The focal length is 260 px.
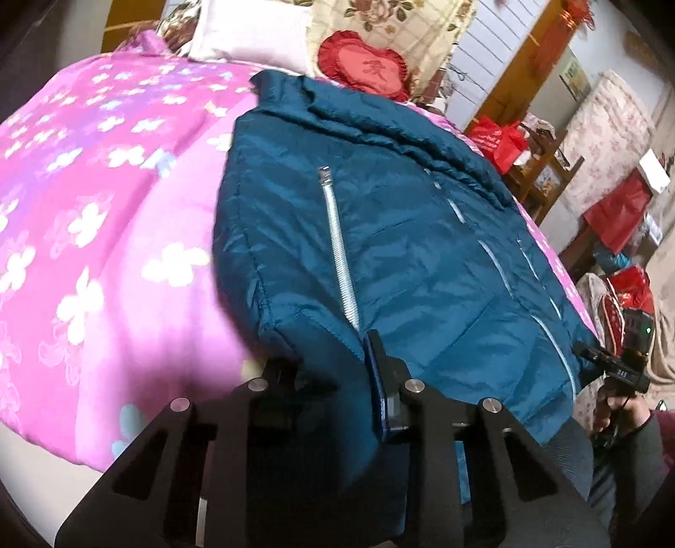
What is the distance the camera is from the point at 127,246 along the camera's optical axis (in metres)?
0.12

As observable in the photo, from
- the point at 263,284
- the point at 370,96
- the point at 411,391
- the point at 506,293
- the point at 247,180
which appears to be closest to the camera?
the point at 411,391

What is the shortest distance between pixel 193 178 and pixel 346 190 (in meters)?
0.14

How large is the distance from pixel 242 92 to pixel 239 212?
386 millimetres

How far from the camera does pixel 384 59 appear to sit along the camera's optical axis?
867 millimetres

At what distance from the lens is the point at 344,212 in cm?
20.4

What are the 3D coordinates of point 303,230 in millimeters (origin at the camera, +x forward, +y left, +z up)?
(170, 21, 31)

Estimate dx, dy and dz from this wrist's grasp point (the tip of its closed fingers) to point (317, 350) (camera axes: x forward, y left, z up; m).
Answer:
(-0.034, 0.006, 0.006)

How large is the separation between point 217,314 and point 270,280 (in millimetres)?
40

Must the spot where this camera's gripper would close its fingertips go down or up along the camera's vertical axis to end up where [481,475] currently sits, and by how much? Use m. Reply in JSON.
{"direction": "down", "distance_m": 0.018}

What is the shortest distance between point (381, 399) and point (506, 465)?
46 mm

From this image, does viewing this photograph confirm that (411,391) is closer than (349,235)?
Yes

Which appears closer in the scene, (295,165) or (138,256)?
(138,256)

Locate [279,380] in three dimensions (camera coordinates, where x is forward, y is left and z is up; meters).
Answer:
(0.083, 0.019, -0.036)

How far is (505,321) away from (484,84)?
1637 millimetres

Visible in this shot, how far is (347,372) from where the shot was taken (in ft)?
0.31

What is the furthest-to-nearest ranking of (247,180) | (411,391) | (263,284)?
(247,180) > (263,284) > (411,391)

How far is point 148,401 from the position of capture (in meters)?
0.09

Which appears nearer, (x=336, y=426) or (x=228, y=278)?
(x=336, y=426)

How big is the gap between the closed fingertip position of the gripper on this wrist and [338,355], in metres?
0.03

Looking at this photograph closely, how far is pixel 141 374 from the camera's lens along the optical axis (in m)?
0.09

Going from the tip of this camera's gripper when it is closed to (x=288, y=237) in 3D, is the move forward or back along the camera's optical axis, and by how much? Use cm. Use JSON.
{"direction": "forward", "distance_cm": 2.3}

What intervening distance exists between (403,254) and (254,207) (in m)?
0.11

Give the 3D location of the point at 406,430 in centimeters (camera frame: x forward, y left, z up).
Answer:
(6.7, -2.2, -4.6)

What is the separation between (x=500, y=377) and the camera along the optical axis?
0.13 metres

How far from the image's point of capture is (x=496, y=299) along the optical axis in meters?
0.19

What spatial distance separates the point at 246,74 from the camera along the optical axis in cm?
46.7
